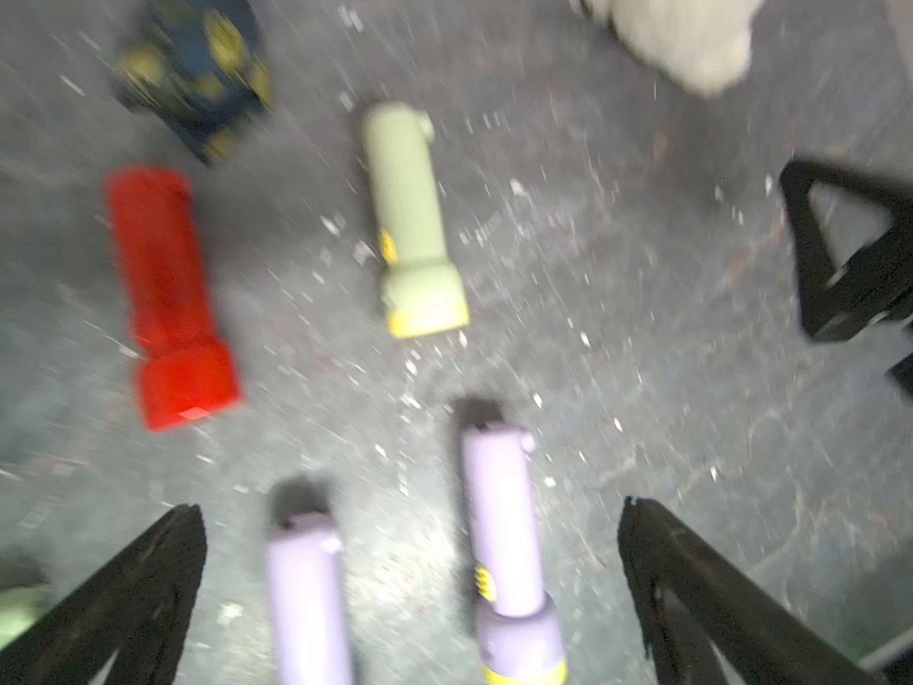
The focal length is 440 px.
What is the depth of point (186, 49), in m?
0.217
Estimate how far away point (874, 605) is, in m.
0.309
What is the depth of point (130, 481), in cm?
22.3
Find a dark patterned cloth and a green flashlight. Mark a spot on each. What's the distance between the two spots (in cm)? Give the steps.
Dark patterned cloth: pixel (196, 49), depth ≈ 21.8 cm
Green flashlight: pixel (412, 216), depth ≈ 23.0 cm
Difference across the image ≈ 13.3 cm
Depth difference = 23.0 − 21.8 = 1.2 cm
Straight-line distance = √(difference across the image² + depth difference²) = √(13.3² + 1.2²) = 13.4 cm
